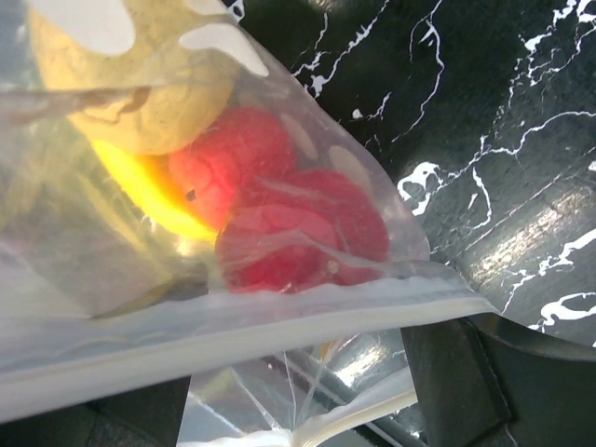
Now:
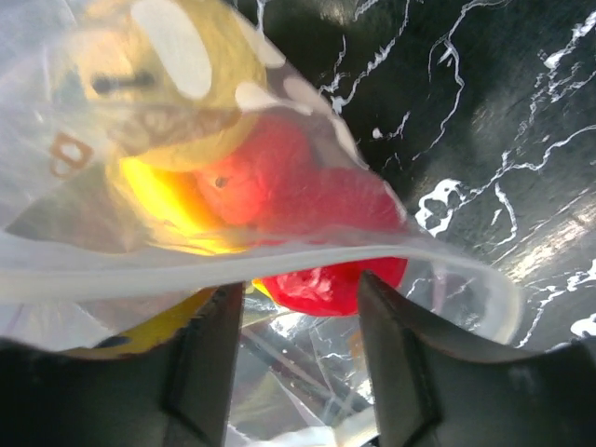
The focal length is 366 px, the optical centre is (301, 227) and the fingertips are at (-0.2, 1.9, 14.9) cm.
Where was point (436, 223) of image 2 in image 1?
[414, 206]
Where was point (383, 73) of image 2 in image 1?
[364, 51]
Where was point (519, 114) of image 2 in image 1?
[498, 97]
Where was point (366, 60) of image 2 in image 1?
[347, 39]
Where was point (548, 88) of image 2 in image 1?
[527, 70]
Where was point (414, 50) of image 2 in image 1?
[396, 28]
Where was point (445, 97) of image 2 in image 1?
[426, 78]
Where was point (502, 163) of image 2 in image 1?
[480, 147]
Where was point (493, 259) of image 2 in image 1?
[468, 243]
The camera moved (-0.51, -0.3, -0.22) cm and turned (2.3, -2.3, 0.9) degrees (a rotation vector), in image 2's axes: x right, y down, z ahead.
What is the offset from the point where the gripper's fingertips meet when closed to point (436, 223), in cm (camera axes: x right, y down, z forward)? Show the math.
Match in image 1: (414, 206)
Lens distortion: small
Without the rotation = (414, 206) rotated by (-2.3, 2.3, -0.9) degrees = (430, 219)
Shift in x = 430 - 436 = -6 px, too small to triangulate
Depth by eye: about 24.2 cm
Right of the camera = (x - centre x) * depth / focal length = (436 - 301) * 24.2 / 366 = 8.9 cm
Down from the camera = (y - centre y) * depth / focal length = (223 - 227) * 24.2 / 366 = -0.3 cm
From the fingertips = (right, down, depth) - fingertips = (8.9, -0.3, 24.2) - (-0.2, 1.9, 14.9) = (9.1, -2.2, 9.3) cm
Between the fingers? no
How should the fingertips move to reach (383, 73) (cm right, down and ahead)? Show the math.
Match in image 1: (364, 51)
Lens distortion: small
Without the rotation = (364, 51) rotated by (-2.3, 2.3, -0.9) degrees = (375, 66)
Shift in x = 375 - 383 = -8 px, too small to triangulate
Depth by eye: about 21.5 cm
Right of the camera = (x - centre x) * depth / focal length = (383 - 301) * 21.5 / 366 = 4.8 cm
Down from the camera = (y - centre y) * depth / focal length = (73 - 227) * 21.5 / 366 = -9.0 cm
From the fingertips = (right, down, depth) - fingertips = (4.8, -9.0, 21.5) - (-0.2, 1.9, 14.9) = (5.0, -10.9, 6.6) cm
Between the fingers? no
